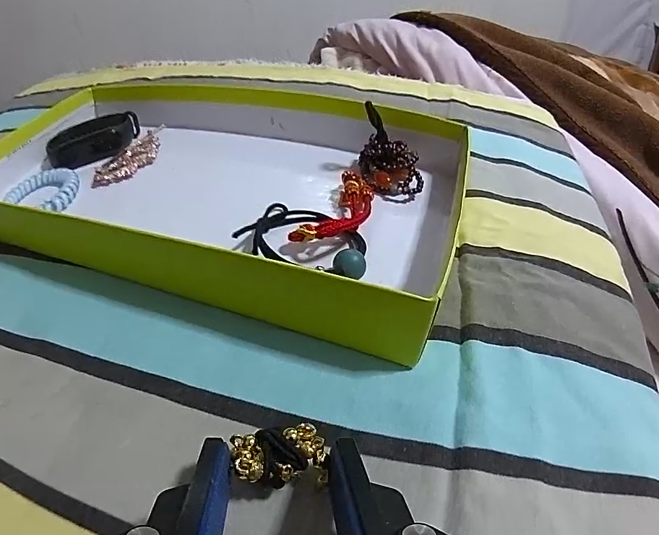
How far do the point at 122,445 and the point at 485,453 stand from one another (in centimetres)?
11.9

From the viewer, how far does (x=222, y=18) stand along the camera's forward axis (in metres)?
1.139

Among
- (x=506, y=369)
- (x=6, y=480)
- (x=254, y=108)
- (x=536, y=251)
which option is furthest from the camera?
(x=254, y=108)

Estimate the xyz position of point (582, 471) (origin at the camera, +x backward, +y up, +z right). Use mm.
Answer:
(-123, -64, 90)

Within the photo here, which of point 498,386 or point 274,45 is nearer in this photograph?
point 498,386

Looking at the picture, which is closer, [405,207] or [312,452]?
[312,452]

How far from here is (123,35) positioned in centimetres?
107.0

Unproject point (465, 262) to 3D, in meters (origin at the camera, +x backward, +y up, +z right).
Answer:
(-0.194, 0.004, 0.061)

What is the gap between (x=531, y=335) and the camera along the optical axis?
164 millimetres

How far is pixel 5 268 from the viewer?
7.27 inches

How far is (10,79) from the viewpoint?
1.007 metres

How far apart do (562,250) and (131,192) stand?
0.761ft

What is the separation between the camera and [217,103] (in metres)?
0.280

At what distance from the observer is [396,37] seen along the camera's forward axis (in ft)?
1.898

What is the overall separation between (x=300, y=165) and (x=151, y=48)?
3.833 feet

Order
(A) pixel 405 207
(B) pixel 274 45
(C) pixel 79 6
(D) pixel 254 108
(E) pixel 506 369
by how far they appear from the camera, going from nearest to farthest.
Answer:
(E) pixel 506 369
(A) pixel 405 207
(D) pixel 254 108
(C) pixel 79 6
(B) pixel 274 45

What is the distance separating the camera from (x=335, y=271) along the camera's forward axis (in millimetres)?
177

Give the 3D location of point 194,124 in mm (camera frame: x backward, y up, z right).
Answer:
(-292, 103, -91)

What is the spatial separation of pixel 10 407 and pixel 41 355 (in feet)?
0.085

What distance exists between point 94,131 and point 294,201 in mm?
148

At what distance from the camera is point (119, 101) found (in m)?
0.298

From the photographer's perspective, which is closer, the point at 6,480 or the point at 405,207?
the point at 6,480

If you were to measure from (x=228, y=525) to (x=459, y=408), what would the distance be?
0.085m
